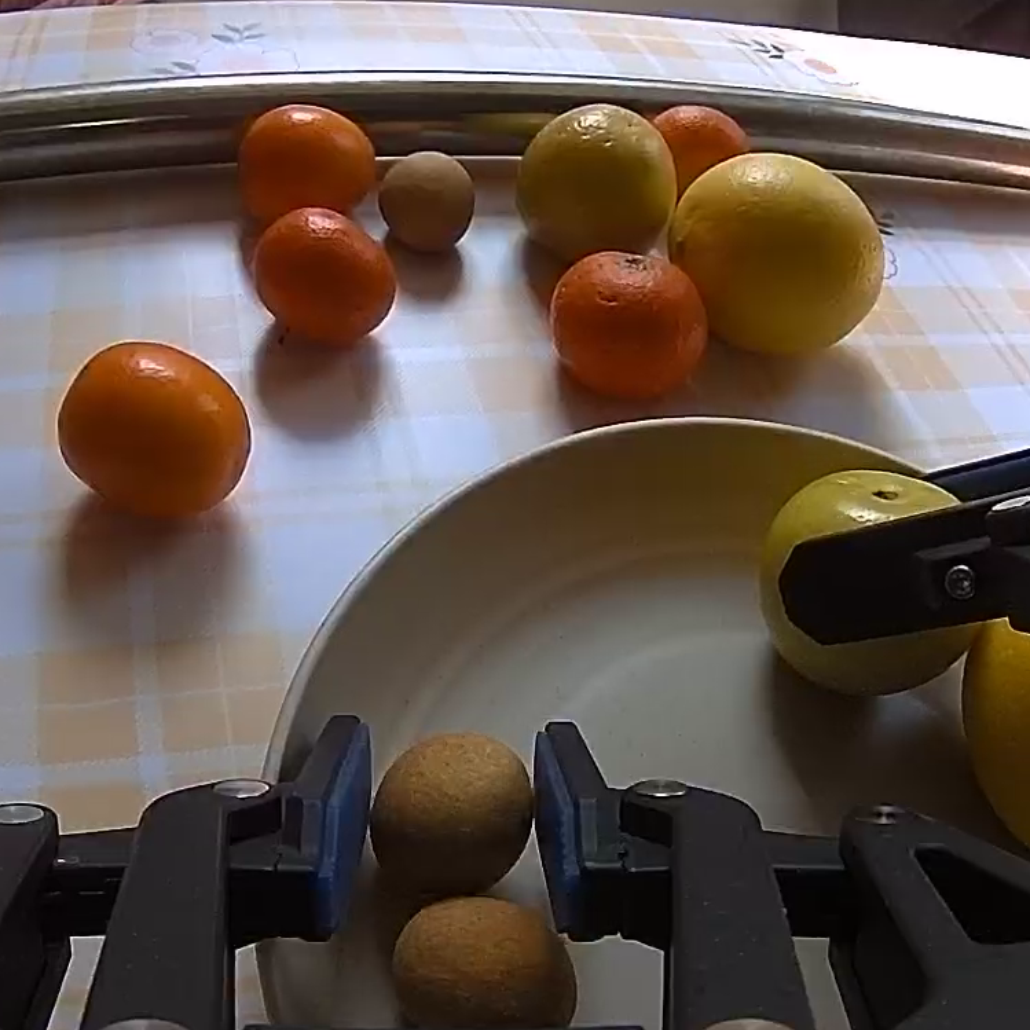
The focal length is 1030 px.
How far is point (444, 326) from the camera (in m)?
0.268
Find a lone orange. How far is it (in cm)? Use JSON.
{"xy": [151, 425], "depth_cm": 19.3}
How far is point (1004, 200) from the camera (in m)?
0.374
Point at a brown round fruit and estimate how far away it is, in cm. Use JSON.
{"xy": [454, 813], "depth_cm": 14.2}
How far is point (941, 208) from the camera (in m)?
0.358
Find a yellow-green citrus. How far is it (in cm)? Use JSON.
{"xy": [593, 182], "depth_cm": 26.9}
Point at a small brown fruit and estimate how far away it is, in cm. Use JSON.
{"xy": [428, 201], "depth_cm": 27.5}
